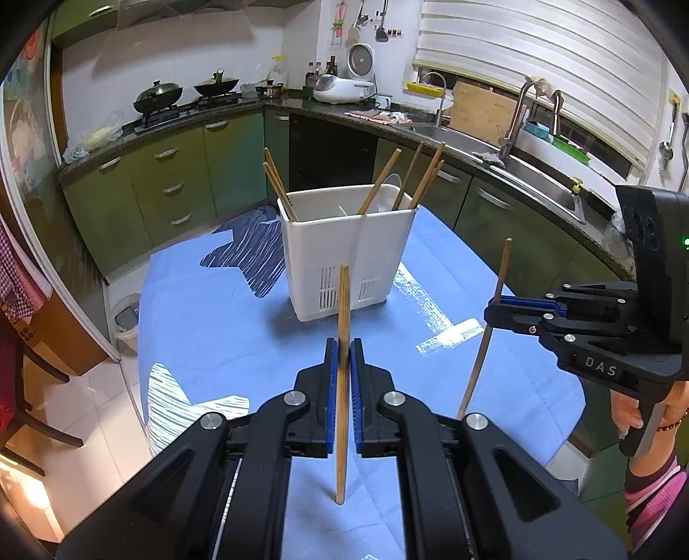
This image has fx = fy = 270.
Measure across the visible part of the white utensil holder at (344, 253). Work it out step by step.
True size: about 13.9 cm
Opposite edges: (284, 258), (406, 246)
Apparent size = sqrt((406 - 284)^2 + (258 - 246)^2) = 123 px
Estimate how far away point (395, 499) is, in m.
0.197
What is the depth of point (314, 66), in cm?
136.4
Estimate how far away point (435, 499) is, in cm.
4.1
